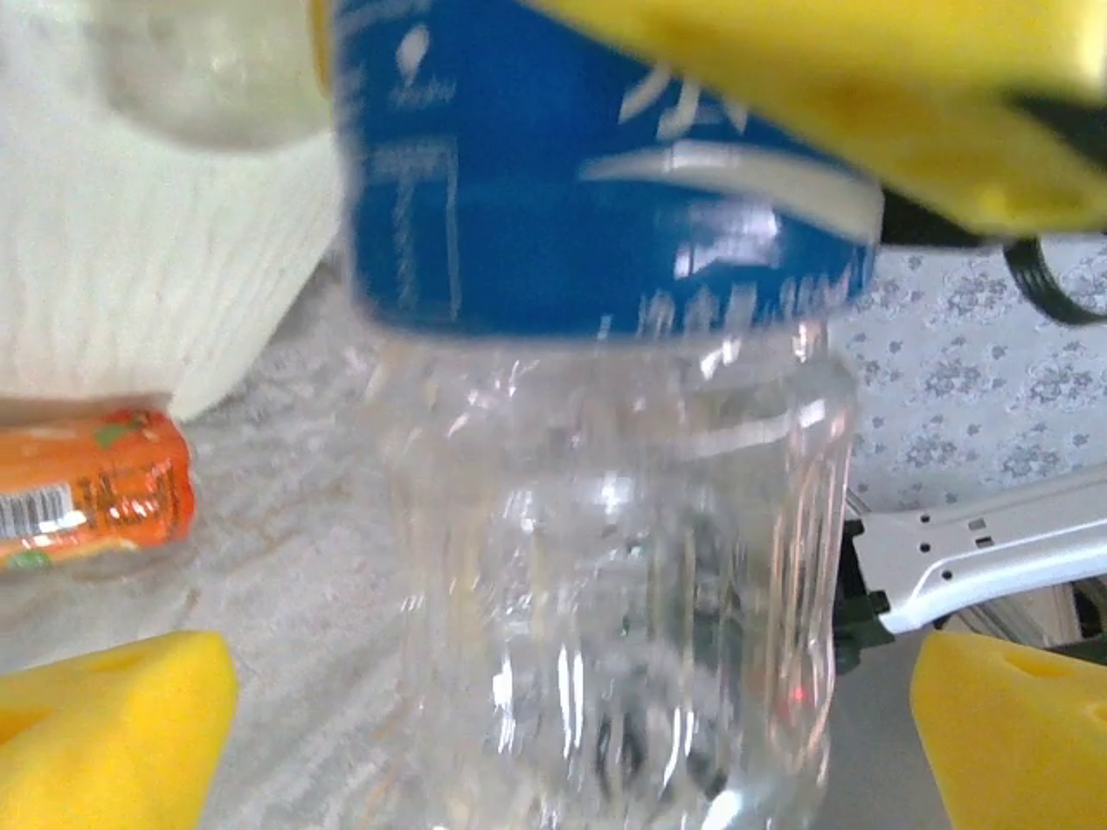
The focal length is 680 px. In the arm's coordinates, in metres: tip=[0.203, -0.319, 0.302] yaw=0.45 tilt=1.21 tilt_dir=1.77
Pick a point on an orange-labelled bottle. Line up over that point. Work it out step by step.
Orange-labelled bottle: at (87, 493)
Where the gripper would land: below the image
Gap right in the image ≈ -0.090 m
Gap up in the image ≈ 0.117 m
Image right, in the arm's axes = (cos(yaw), sin(yaw)) = (cos(0.45), sin(0.45)) = (0.900, 0.435)
Image up, in the arm's axes = (-sin(yaw), cos(yaw)) = (-0.435, 0.900)
Move = gap right × image right + gap up × image up = -0.090 × (0.900, 0.435) + 0.117 × (-0.435, 0.900) = (-0.132, 0.066) m
Goal = tip + move = (0.203, -0.319) + (-0.132, 0.066) = (0.071, -0.253) m
Length of the move = √((-0.132)² + 0.066²) = 0.148 m
Already lined up (within 0.02 m)? 0.148 ≥ 0.02, so no
